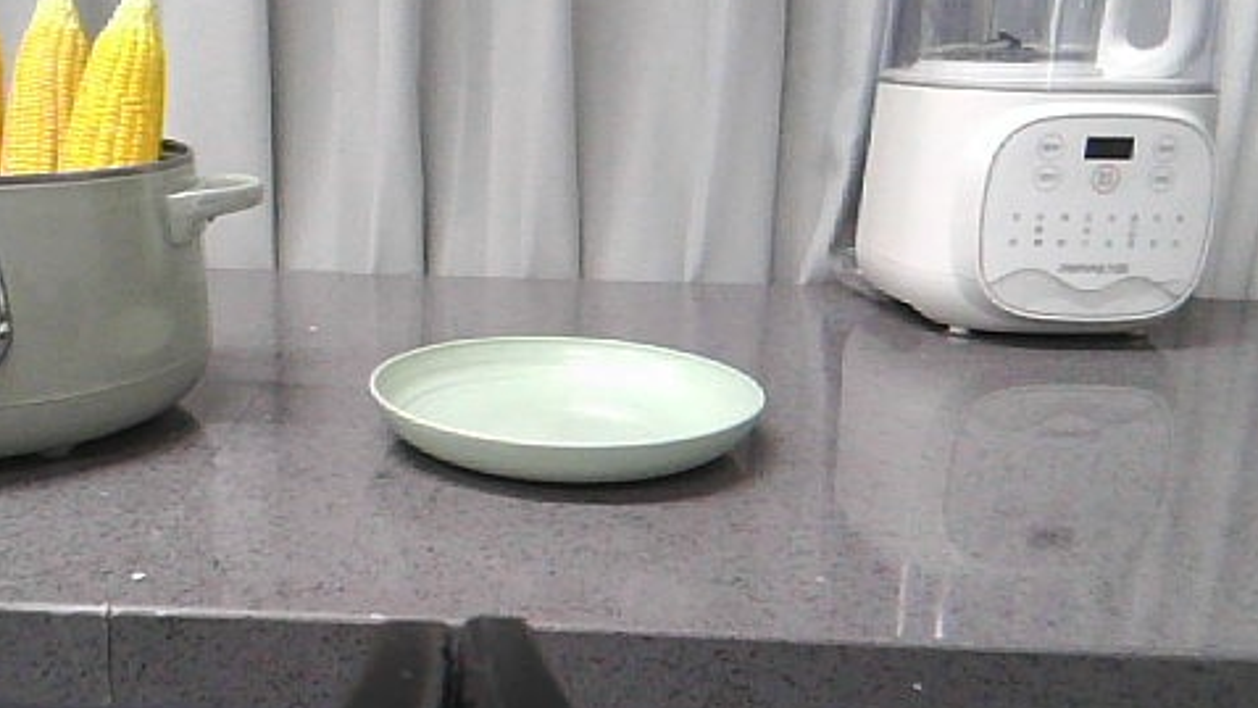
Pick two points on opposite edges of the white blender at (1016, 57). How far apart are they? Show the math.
Physical span ~ 21.7 cm
Opposite edges: (889, 47), (1214, 73)
Apparent span = sqrt((1214 - 889)**2 + (73 - 47)**2) = 326 px
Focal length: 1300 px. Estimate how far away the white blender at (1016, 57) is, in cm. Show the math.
Depth = focal length * physical span / apparent span = 1300 * 21.7 / 326 = 86.5 cm
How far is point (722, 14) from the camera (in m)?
1.01
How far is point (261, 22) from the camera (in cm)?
102.7
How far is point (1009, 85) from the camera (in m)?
0.85
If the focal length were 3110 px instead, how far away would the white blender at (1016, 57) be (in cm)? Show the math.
Depth = focal length * physical span / apparent span = 3110 * 21.7 / 326 = 207.0 cm
